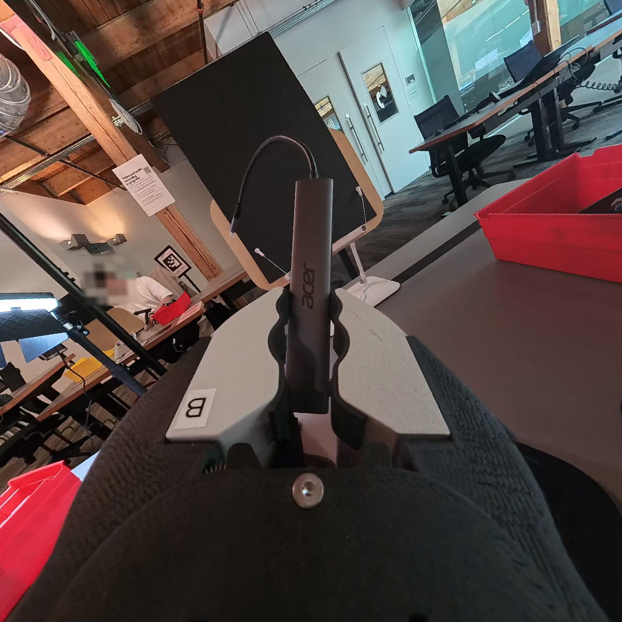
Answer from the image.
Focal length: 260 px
Compute the depth of pixel <146, 168> in camera coordinates.
around 227 centimeters
Compute the depth of pixel <35, 182> in camera coordinates.
around 467 centimeters
Compute the depth of pixel <141, 168> in camera coordinates.
around 227 centimeters
Compute the depth of pixel <615, 578> in camera coordinates.
around 16 centimeters
Compute the depth of pixel <300, 25> in camera coordinates.
around 390 centimeters
Compute the depth of pixel <519, 230> in camera coordinates.
around 42 centimeters
